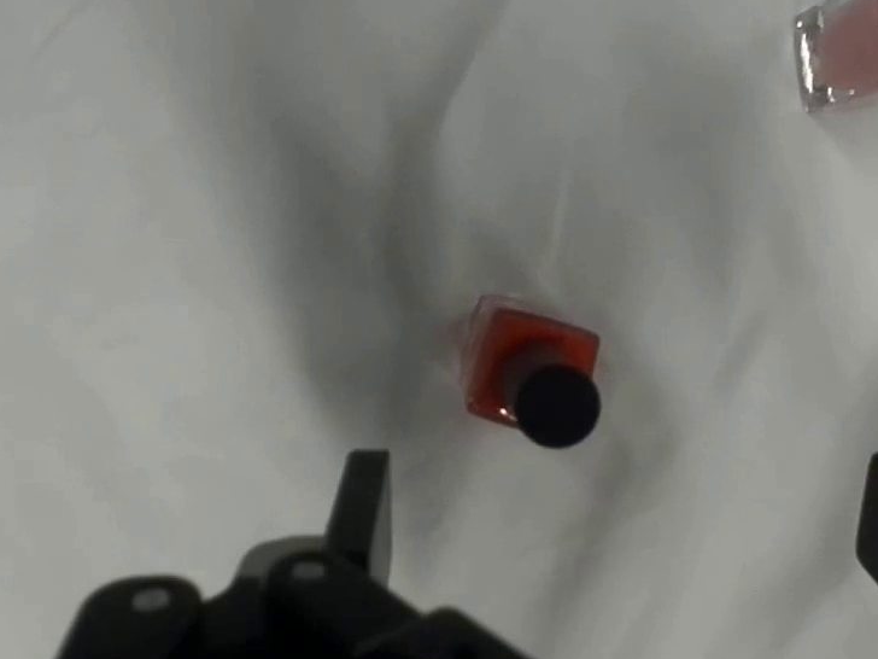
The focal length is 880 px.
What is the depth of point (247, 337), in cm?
24.7
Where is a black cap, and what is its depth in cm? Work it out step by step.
Location: (557, 406)
Edges: (517, 421), (597, 390)
Apparent size = sqrt((597 - 517)**2 + (421 - 390)**2) = 86 px
True size ~ 1.7 cm
Depth = focal length * true size / apparent size = 880 * 1.7 / 86 = 17.4 cm
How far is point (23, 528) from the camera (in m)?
0.252
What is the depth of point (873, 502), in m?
0.156
